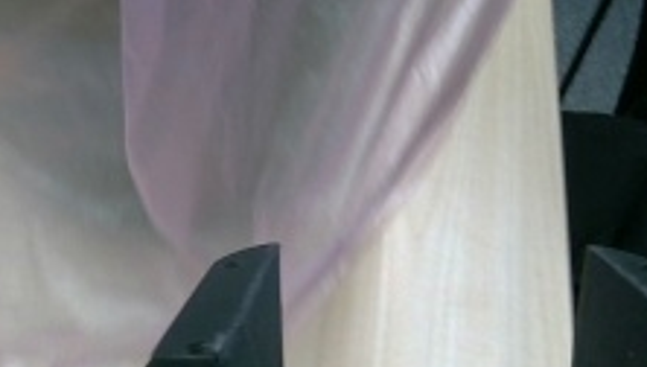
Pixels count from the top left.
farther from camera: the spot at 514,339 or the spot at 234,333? The spot at 514,339
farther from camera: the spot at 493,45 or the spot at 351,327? The spot at 493,45
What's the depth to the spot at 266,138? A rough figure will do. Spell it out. Thirty centimetres
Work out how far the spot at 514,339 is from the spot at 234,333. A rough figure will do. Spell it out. Twenty centimetres
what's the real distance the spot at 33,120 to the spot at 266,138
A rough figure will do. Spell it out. Ten centimetres
